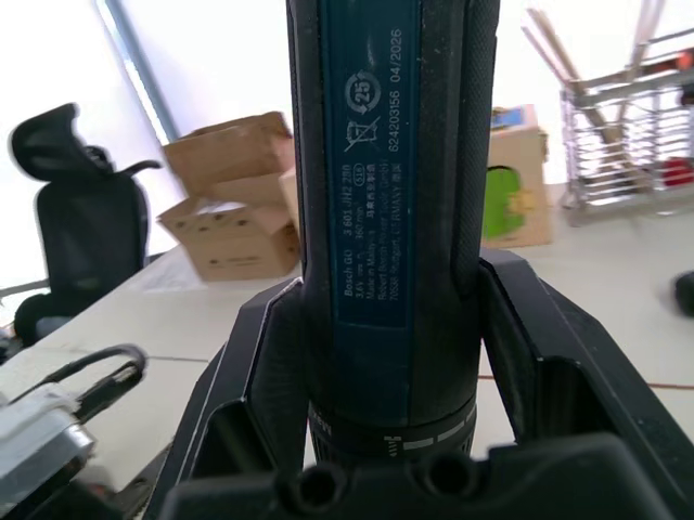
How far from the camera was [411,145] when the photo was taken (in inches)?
2.65

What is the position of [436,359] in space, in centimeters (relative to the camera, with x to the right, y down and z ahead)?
(1.7, 1.8, 8.1)

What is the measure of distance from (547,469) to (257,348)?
0.046 metres

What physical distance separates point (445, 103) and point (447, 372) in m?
0.049

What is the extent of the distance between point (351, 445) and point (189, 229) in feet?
1.801

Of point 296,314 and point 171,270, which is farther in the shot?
point 171,270

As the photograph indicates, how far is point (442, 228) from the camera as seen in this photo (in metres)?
0.072

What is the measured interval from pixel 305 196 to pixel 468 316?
0.126 feet

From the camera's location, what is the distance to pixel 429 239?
7.2cm

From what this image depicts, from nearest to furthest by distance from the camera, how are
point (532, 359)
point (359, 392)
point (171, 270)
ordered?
point (532, 359) → point (359, 392) → point (171, 270)

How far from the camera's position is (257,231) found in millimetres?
536

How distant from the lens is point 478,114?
6.8 centimetres

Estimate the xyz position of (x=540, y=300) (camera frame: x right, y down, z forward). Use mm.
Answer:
(32, 6, 70)

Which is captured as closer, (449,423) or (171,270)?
(449,423)

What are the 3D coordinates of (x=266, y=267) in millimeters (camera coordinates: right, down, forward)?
(-110, 6, 560)

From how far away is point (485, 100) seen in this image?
6.9 centimetres

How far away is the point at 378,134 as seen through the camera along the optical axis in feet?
0.222

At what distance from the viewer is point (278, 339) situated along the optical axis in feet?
0.253

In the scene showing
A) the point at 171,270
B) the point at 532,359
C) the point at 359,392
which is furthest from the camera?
the point at 171,270

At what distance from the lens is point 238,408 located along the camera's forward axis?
6.2cm

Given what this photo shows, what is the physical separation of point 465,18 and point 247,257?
521 mm
